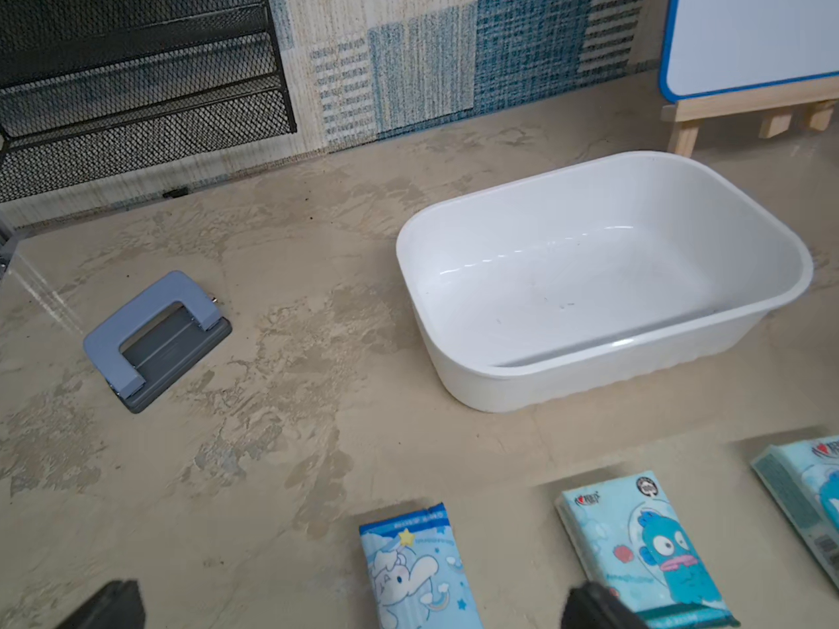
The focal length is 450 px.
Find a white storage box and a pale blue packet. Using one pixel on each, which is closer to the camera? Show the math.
White storage box: pixel (590, 273), depth ≈ 36.2 cm
Pale blue packet: pixel (427, 609), depth ≈ 22.0 cm
Depths: 22.0 < 36.2
Answer: pale blue packet
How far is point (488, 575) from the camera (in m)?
0.251
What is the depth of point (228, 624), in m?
0.256
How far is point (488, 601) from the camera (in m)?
0.243
